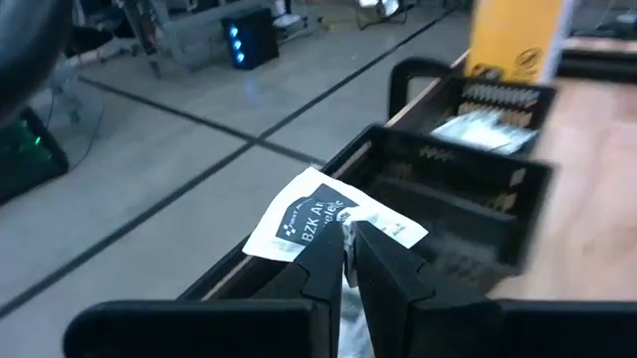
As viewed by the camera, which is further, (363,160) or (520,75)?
(520,75)

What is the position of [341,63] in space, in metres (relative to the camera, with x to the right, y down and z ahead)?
(0.204, -1.141, 3.093)

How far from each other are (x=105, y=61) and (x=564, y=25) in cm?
520.4

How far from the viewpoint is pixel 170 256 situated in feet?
4.700

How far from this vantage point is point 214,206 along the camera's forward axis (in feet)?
5.452

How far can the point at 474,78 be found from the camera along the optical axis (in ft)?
1.241

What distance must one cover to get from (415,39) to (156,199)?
2.994 m

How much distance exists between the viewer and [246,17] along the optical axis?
3.038 m

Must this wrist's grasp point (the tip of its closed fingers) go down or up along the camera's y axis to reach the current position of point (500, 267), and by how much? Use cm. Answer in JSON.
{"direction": "down", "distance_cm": 2.8}

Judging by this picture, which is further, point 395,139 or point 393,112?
point 393,112

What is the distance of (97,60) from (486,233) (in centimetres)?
532.6

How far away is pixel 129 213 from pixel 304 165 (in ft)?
3.180

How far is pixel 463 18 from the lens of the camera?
3762 mm

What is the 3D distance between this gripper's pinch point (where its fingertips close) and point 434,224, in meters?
0.188

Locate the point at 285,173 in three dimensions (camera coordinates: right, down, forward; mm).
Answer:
(-199, -46, 1815)

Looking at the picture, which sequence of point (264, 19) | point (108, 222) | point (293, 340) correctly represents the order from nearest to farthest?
point (293, 340) → point (108, 222) → point (264, 19)

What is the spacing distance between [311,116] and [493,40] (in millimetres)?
1963

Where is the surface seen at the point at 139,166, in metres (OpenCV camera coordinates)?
(-1.172, -0.099, 2.076)

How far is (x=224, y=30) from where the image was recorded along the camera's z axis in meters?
3.111

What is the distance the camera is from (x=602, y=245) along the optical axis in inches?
9.47

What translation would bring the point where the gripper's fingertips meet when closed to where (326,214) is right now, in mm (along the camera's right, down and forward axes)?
(-8, -7, 9)

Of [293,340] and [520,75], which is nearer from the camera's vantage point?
[293,340]

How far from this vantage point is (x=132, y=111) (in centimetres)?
280.3

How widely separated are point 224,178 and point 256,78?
61.67 inches

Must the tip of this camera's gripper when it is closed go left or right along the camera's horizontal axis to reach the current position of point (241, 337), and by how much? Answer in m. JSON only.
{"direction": "left", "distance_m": 0.019}

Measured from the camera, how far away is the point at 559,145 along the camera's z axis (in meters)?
0.341

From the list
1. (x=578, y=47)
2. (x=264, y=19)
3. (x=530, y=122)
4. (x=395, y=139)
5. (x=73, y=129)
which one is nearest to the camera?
(x=395, y=139)
